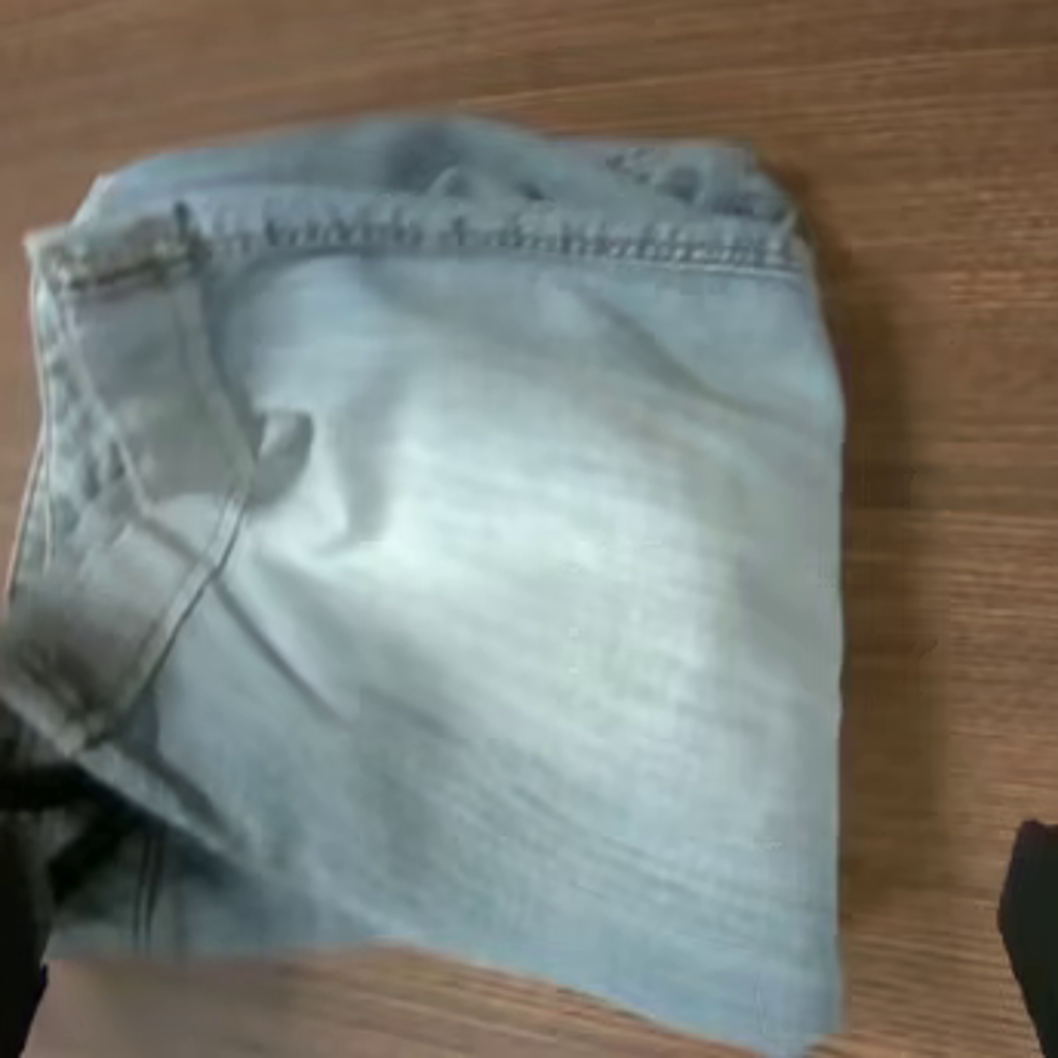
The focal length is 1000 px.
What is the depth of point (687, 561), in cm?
25.9
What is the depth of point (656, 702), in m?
0.259
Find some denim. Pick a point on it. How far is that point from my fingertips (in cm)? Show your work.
Where the fingertips would meet: pixel (545, 867), depth ≈ 9.5 cm
Denim: pixel (422, 625), depth ≈ 28.3 cm
Forward = object depth - fingertip depth = 28.3 - 9.5 = 18.8 cm
Right of the fingertips ≈ -3.5 cm
Down from the fingertips ≈ 0.1 cm
Total distance = √(forward² + right² + down²) = √(18.8² + (-3.5)² + 0.1²) = 19.1 cm
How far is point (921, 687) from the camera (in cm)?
26.6
